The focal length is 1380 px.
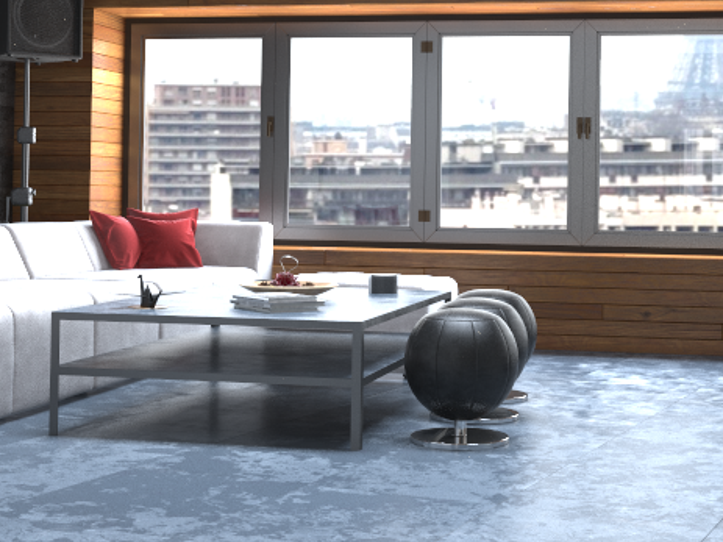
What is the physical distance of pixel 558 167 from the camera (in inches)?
322

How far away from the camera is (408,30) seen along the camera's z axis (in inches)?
329

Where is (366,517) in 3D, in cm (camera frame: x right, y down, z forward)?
(2, 65, 373)

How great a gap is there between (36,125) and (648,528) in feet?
19.1

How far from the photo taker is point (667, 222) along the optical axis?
8039 mm

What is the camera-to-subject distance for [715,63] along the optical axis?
7.92 m

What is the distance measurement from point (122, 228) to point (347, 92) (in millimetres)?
1739

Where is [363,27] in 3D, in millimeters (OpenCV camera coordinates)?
(9, -1492, 8416)

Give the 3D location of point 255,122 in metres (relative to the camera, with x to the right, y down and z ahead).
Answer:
(-0.66, -0.93, 8.64)

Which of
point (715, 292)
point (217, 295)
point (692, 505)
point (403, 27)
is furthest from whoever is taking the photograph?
point (403, 27)

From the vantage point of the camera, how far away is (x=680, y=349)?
24.9 ft

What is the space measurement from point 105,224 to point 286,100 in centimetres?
161

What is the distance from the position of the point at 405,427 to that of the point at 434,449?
17.5 inches

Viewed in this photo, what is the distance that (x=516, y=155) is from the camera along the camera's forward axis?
8239mm

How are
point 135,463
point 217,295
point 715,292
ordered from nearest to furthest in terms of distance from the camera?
point 135,463
point 217,295
point 715,292

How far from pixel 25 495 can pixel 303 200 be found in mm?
4756

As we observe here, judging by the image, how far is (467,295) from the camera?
5.81 meters

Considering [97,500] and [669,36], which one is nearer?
[97,500]

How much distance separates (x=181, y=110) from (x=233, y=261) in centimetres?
136

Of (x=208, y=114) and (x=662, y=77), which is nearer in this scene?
(x=662, y=77)

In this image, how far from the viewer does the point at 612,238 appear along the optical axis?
811 cm

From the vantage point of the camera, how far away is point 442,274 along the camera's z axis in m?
7.91
